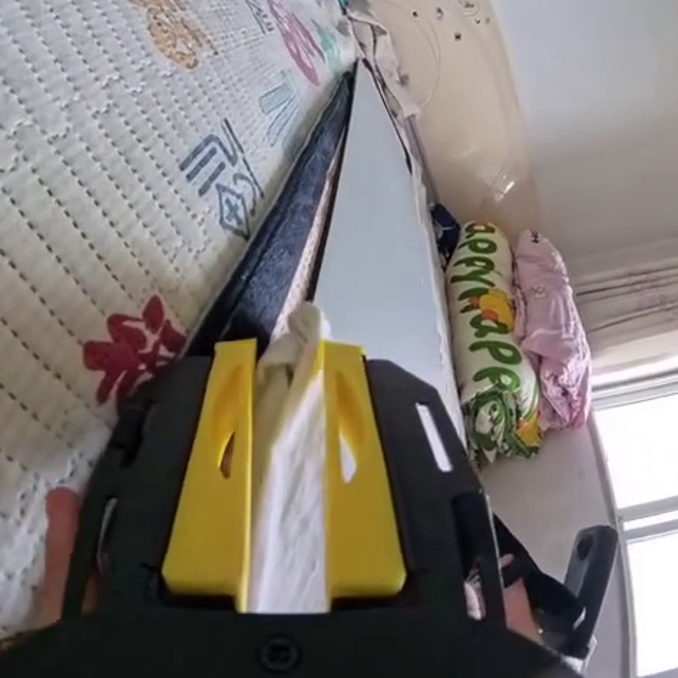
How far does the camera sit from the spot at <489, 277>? around 8.1 feet
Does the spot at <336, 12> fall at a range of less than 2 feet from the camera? no
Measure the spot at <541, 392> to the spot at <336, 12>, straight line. around 7.2 feet
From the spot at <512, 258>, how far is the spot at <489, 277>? around 1.3 feet
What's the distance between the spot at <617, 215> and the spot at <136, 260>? around 13.0 feet
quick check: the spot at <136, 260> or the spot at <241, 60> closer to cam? the spot at <136, 260>
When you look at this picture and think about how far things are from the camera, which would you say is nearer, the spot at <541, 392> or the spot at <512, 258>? the spot at <541, 392>
